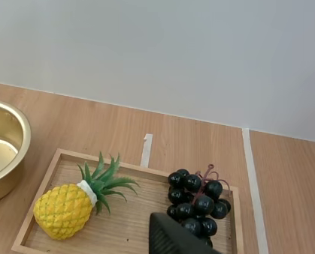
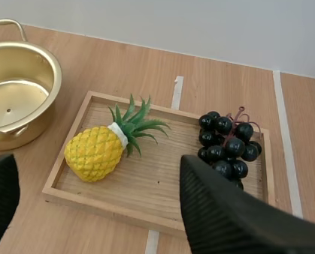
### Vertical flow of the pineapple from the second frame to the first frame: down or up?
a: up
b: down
b

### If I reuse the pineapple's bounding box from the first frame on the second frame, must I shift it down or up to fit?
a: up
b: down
a

